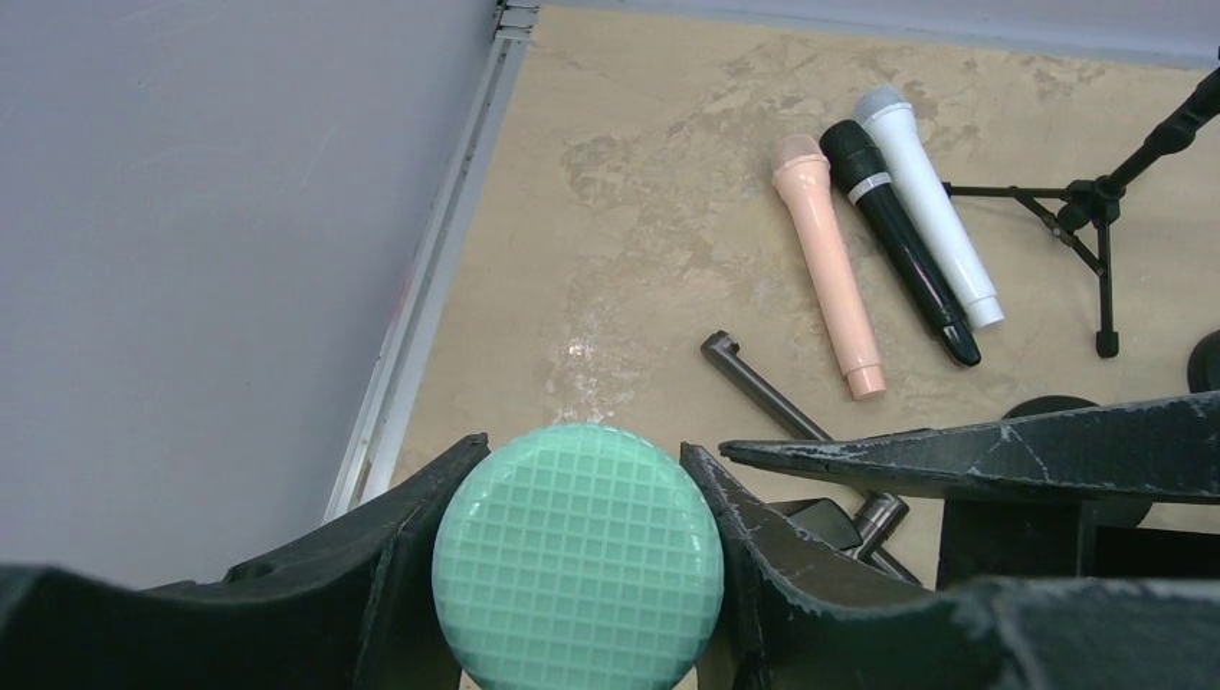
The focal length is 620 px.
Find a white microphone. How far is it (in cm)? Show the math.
Position in the image: (882, 111)
Endpoints: (871, 91), (999, 321)
Size in pixels = sqrt((999 - 871)^2 + (321 - 91)^2) = 263 px
True size ≈ 22.9 cm
Depth = focal length * true size / size in pixels = 620 * 22.9 / 263 = 54.0 cm
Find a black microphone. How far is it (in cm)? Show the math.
Position in the image: (862, 180)
Endpoints: (834, 125), (959, 363)
Size in pixels = sqrt((959 - 834)^2 + (363 - 125)^2) = 269 px
True size ≈ 22.8 cm
Depth = focal length * true size / size in pixels = 620 * 22.8 / 269 = 52.6 cm
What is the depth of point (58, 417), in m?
0.297
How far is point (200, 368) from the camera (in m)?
0.376
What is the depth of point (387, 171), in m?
0.541
